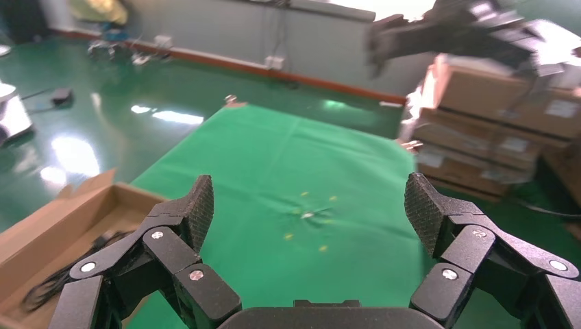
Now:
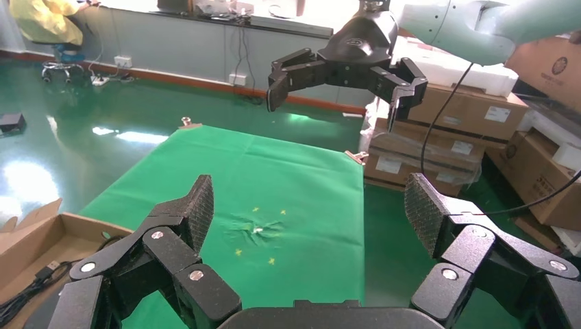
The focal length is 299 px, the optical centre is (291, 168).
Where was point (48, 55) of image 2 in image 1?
[95, 33]
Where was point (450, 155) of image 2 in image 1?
[499, 152]
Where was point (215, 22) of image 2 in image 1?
[255, 4]
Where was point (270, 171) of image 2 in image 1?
[317, 155]
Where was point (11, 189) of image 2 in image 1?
[58, 161]
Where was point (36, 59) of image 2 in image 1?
[83, 38]
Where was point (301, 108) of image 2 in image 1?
[338, 95]
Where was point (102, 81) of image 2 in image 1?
[143, 60]
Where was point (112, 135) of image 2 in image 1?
[149, 114]
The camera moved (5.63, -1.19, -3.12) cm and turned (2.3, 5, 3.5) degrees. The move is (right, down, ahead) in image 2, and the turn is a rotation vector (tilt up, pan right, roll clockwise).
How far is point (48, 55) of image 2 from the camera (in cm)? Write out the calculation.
Same point in image 1: (95, 33)
Lens distortion: small
Without the rotation = (95, 33) rotated by (-2.3, -5, -3.5) degrees = (51, 52)
Shift in x = 51 − 48 = 3 px, too small to triangulate
Depth ≈ 345.9 cm
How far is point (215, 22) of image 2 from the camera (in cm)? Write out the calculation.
Same point in image 1: (255, 4)
Lens distortion: small
Without the rotation = (255, 4) rotated by (-2.3, -5, -3.5) degrees = (220, 20)
Shift in x = 220 − 215 = 5 px, too small to triangulate
Depth ≈ 294.3 cm
